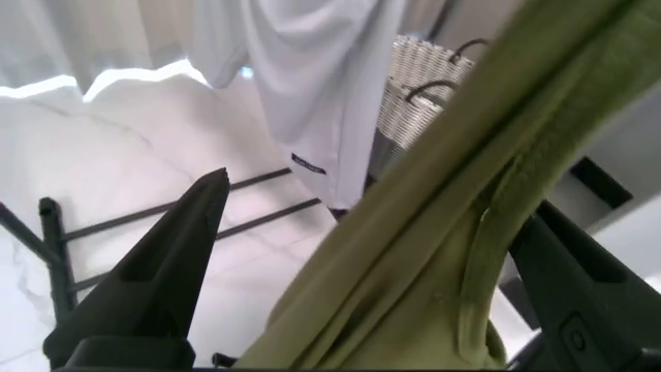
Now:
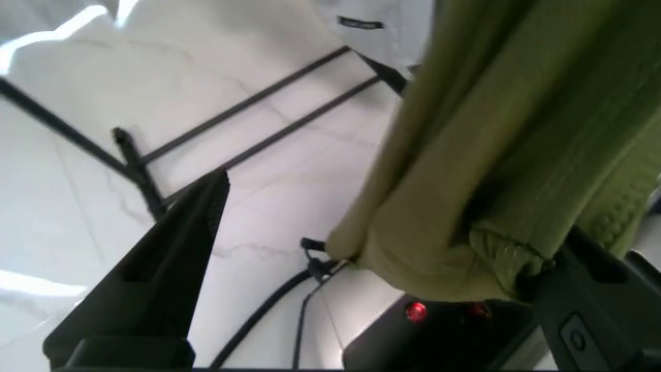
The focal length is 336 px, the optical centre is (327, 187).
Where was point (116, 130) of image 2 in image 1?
[44, 200]
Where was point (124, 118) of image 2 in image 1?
[59, 189]
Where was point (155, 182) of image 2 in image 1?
[70, 263]
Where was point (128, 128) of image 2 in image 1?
[60, 200]
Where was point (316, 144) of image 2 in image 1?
[250, 251]
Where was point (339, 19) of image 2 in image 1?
[292, 155]
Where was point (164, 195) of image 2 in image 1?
[76, 280]
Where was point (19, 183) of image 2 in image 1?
out of view
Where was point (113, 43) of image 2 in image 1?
[73, 114]
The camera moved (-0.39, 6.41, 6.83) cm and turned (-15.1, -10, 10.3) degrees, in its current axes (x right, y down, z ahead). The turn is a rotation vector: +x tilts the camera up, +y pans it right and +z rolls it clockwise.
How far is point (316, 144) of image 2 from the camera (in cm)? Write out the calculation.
Same point in image 1: (250, 251)
Lens distortion: small
Without the rotation = (250, 251) rotated by (15.1, 10, -10.3) degrees = (315, 169)
Disparity in y = 169 - 144 = 25 px
Pixels from centre = 169 - 187 = -18 px
Depth = (focal length * move down - pixels from centre * move ahead) / disparity = (336 * 6.41 - (-18) * 6.83) / 25 = (2153.76 - (-122.94)) / 25 = 2276.7 / 25 = 91.1 cm
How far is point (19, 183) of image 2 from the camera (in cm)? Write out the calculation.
Same point in image 1: out of view, so can't triangulate
Estimated depth ~ 86.8 cm
